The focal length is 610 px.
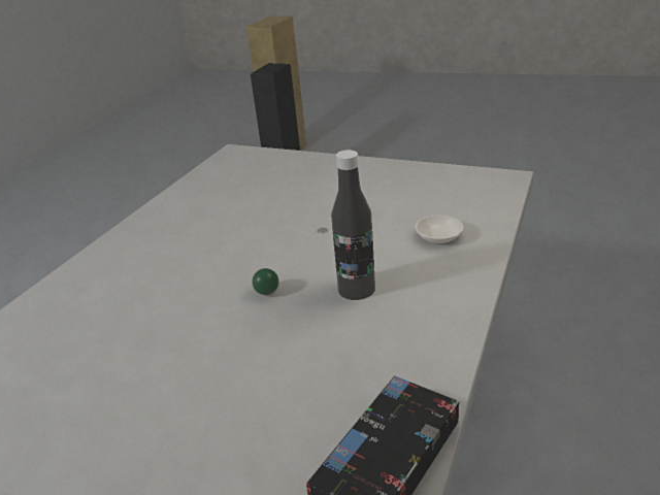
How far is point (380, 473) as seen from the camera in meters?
0.629

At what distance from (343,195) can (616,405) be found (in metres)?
1.111

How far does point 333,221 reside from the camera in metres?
0.896

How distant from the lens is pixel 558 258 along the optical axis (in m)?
2.163

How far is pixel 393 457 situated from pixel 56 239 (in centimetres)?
230.1

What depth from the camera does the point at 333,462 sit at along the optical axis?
25.47 inches

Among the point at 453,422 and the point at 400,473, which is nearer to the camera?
the point at 400,473

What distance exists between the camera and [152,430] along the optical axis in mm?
758

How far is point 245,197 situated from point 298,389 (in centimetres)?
59.0

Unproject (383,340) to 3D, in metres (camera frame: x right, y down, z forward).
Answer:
(0.075, 0.132, 0.862)

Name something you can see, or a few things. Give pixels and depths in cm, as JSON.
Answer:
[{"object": "bottle", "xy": [352, 232], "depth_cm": 88.7}, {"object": "ball", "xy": [265, 282], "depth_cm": 95.6}, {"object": "bowl", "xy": [439, 228], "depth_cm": 110.8}]

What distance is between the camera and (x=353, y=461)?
64.6 cm

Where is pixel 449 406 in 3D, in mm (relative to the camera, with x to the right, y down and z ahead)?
(137, 183, 698)

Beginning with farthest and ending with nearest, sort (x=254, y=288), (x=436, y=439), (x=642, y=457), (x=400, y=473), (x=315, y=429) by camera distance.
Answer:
(x=642, y=457) → (x=254, y=288) → (x=315, y=429) → (x=436, y=439) → (x=400, y=473)

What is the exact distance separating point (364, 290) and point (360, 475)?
1.173 feet

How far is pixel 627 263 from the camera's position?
2.099m

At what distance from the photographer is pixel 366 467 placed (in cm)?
63.7

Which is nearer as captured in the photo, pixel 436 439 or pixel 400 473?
pixel 400 473
